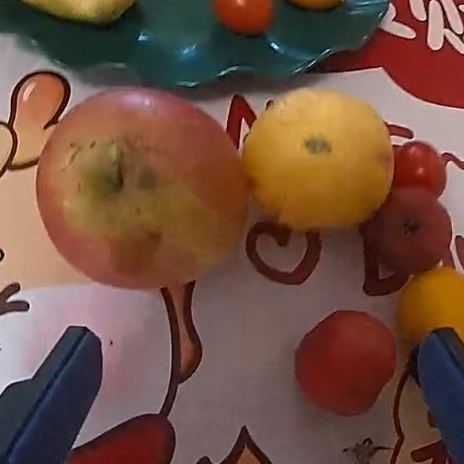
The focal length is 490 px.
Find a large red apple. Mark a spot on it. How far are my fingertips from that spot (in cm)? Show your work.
Where the fingertips would meet: pixel (253, 333), depth ~ 13.1 cm
Large red apple: pixel (142, 189), depth ~ 12.8 cm
Ahead = object depth - fingertip depth = 12.8 - 13.1 = -0.3 cm
Right of the fingertips ~ -2.9 cm
Down from the fingertips ~ -3.9 cm
Total distance = sqrt(ahead**2 + right**2 + down**2) = sqrt((-0.3)**2 + (-2.9)**2 + (-3.9)**2) = 4.9 cm
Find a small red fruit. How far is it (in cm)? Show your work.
Position in the image: (344, 364)
Edges: (315, 406), (374, 316)
Apparent size = sqrt((374 - 315)**2 + (406 - 316)**2) = 108 px
Real size ~ 3.4 cm
Distance = focal length * real size / apparent size = 490 * 3.4 / 108 = 15.4 cm
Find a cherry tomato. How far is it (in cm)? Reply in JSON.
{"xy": [245, 4], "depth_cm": 21.6}
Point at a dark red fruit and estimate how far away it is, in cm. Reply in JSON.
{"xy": [407, 228], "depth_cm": 17.2}
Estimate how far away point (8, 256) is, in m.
0.165
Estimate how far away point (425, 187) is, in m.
0.189
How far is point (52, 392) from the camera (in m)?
0.089
